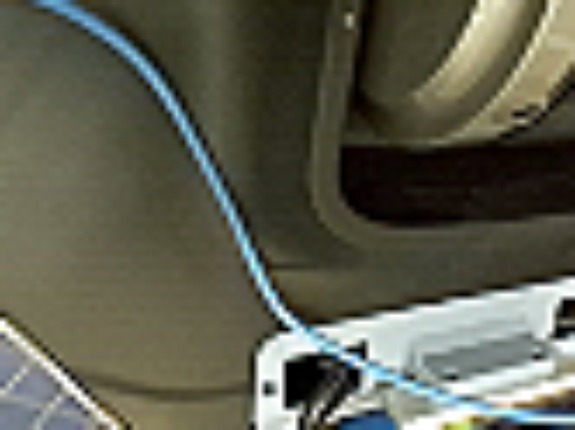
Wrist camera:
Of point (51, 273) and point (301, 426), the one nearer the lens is point (51, 273).
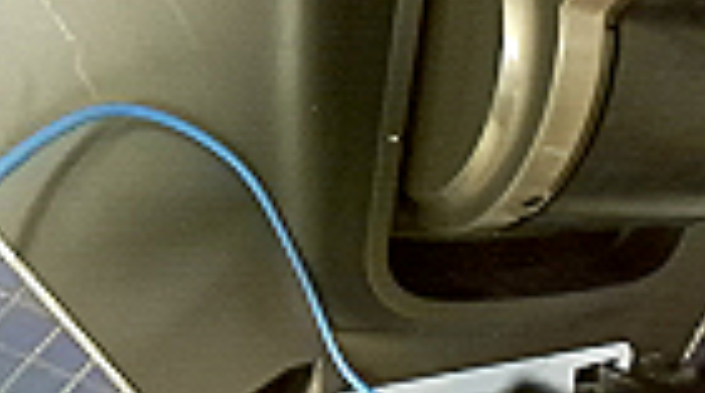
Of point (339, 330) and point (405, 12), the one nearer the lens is point (405, 12).
